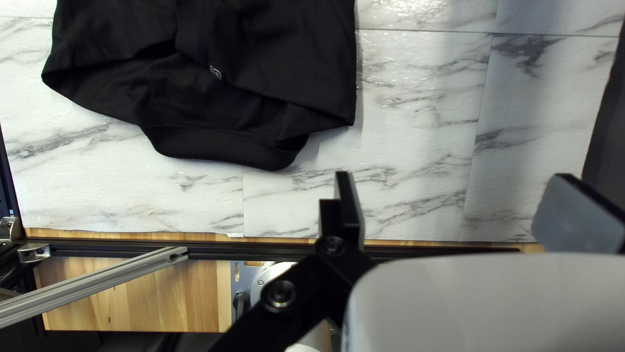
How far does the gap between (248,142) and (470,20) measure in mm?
303

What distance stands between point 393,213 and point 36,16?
0.50 metres

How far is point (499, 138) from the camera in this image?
451mm

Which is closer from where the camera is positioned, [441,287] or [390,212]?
[441,287]

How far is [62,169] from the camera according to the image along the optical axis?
1.482 ft

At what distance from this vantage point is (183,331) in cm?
53.3

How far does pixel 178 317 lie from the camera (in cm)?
52.7

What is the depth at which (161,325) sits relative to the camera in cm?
53.0

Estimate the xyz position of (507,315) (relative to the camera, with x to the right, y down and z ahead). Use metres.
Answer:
(0.038, 0.026, 0.064)

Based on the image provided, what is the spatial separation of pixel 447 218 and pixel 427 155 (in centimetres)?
9.7

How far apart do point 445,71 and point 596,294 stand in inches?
16.04

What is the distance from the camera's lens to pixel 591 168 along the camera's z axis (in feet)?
1.54

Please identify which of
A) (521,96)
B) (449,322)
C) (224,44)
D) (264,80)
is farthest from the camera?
(521,96)

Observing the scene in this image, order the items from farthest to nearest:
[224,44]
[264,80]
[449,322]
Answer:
1. [264,80]
2. [224,44]
3. [449,322]

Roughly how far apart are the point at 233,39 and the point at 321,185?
21.0cm

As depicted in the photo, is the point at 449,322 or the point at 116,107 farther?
the point at 116,107

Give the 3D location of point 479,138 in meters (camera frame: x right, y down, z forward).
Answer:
(0.228, -0.051, 0.451)

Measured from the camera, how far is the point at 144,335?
56.9 centimetres

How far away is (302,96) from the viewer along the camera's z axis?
0.40 metres

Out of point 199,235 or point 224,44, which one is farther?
point 199,235

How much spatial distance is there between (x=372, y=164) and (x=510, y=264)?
0.39 meters

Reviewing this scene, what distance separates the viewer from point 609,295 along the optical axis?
6.7 centimetres

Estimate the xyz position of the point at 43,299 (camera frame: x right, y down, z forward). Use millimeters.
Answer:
(-278, 129, 364)
